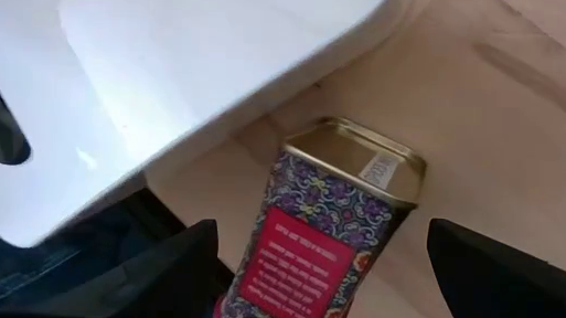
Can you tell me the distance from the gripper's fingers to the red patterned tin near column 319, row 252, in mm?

Estimated at 6 mm.

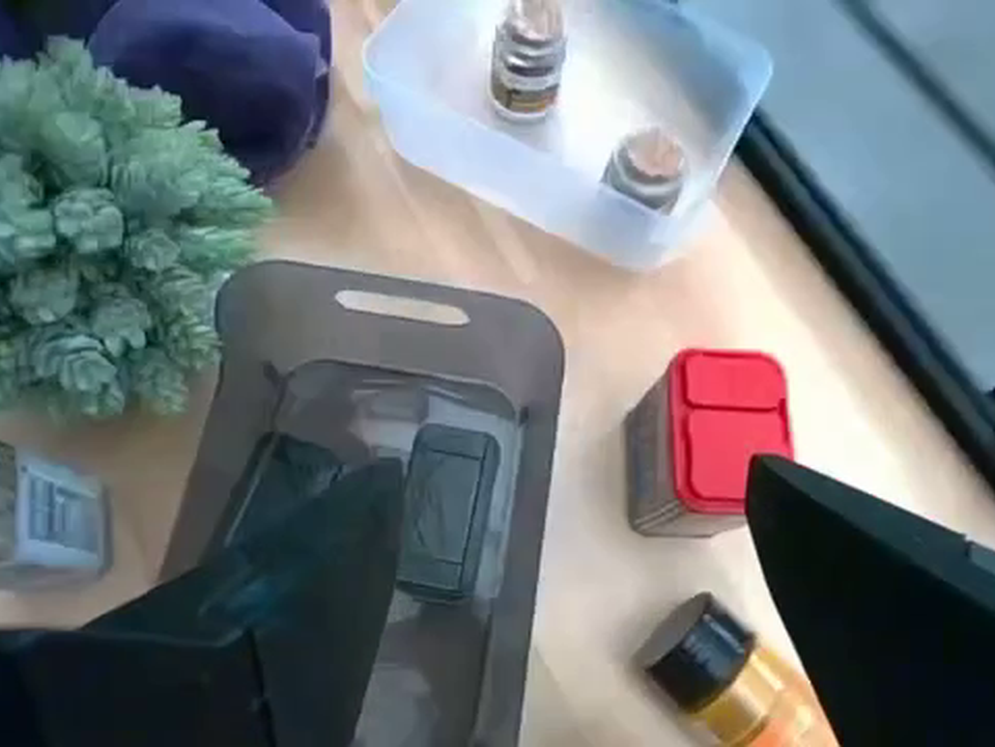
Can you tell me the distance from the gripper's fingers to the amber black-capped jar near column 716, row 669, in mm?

Estimated at 198 mm.

